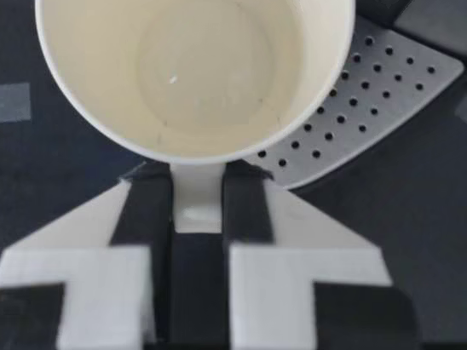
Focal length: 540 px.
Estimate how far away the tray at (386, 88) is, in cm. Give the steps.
True size ≈ 7.6 cm
Edges: (297, 187), (413, 41)
Apparent size = √((413 - 297)² + (187 - 41)²) = 186 px
Distance = focal length × true size / apparent size = 540 × 7.6 / 186 = 22.1 cm
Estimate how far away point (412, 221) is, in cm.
24.8
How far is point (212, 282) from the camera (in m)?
0.25
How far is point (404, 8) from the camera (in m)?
0.20
